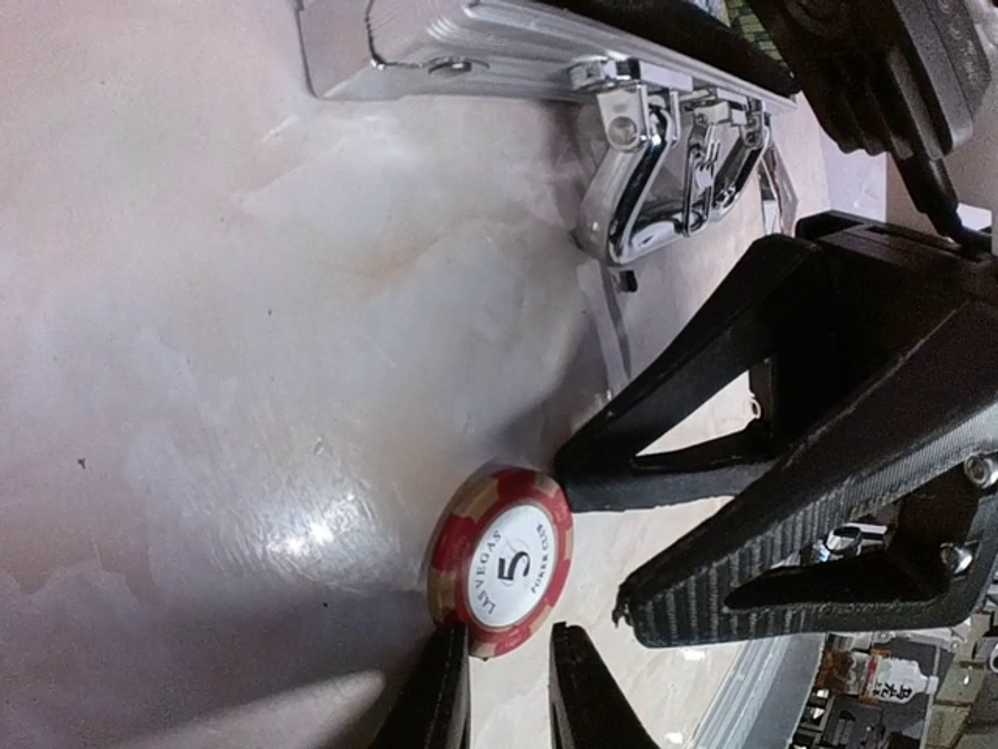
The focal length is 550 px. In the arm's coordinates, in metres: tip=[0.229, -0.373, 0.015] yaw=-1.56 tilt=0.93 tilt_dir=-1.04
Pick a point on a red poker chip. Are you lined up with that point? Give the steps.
Red poker chip: pixel (501, 560)
Where the gripper would land, going straight down: (483, 638)
Error right in the image ≈ 0.005 m
Error up in the image ≈ 0.015 m
Image right, in the arm's axes = (cos(yaw), sin(yaw)) = (cos(-1.56), sin(-1.56)) = (0.011, -1.000)
Image up, in the arm's axes = (-sin(yaw), cos(yaw)) = (1.000, 0.011)
Move = error right × image right + error up × image up = 0.005 × (0.011, -1.000) + 0.015 × (1.000, 0.011) = (0.015, -0.005) m
Goal = tip + move = (0.229, -0.373) + (0.015, -0.005) = (0.244, -0.378) m
Distance to move = √(0.015² + (-0.005)²) = 0.016 m
Lined up (within 0.02 m)? 0.016 < 0.02, so yes
